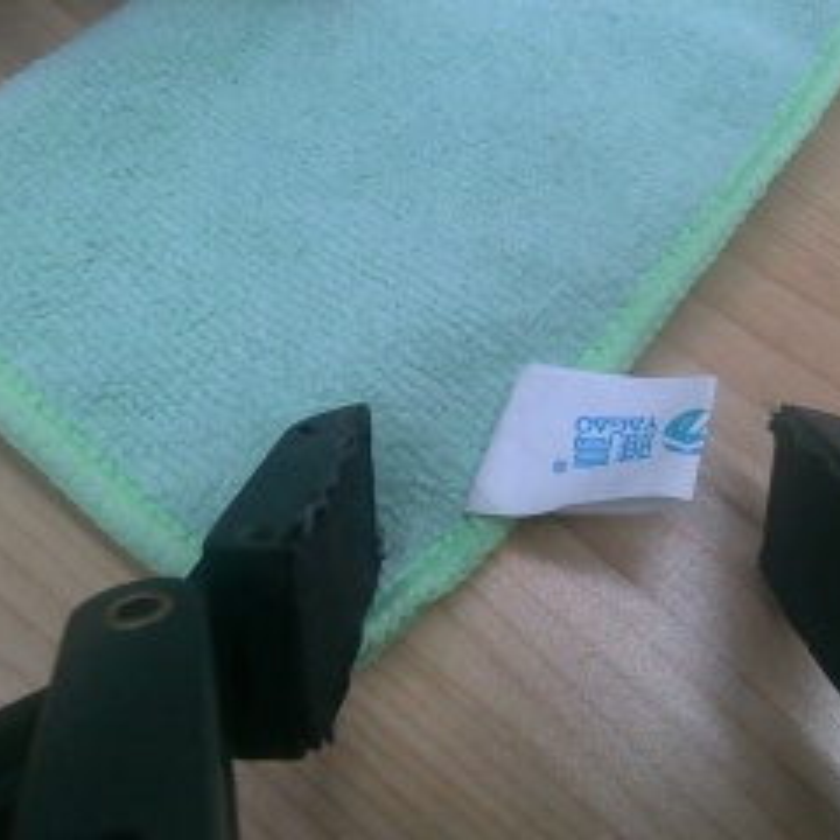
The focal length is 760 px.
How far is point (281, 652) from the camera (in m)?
0.066
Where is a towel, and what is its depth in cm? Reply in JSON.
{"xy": [292, 208], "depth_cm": 12.1}
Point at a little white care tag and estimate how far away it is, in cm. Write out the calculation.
Location: (596, 439)
Endpoints: (493, 438), (699, 455)
Size in the image = sqrt((699 - 493)^2 + (455 - 438)^2) = 207 px
Physical size: about 2.6 cm
Depth = focal length * physical size / size in the image = 760 * 2.6 / 207 = 9.5 cm
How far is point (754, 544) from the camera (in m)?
0.108
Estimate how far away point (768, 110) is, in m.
0.127
